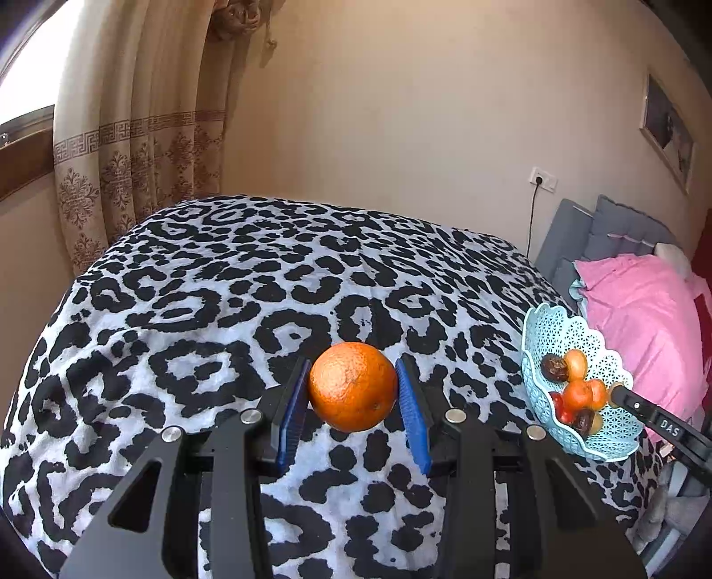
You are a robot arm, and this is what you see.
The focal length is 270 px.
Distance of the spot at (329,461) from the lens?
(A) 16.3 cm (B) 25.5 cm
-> (A) 16.3 cm
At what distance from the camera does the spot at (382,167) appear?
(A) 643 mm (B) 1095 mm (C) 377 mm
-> (B) 1095 mm
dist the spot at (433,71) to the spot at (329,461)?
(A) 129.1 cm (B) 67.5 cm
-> (A) 129.1 cm
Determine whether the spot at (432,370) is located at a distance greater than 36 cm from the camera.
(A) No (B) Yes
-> (A) No
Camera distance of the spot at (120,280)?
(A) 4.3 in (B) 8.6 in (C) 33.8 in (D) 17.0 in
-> (B) 8.6 in
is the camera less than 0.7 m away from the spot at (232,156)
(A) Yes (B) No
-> (B) No
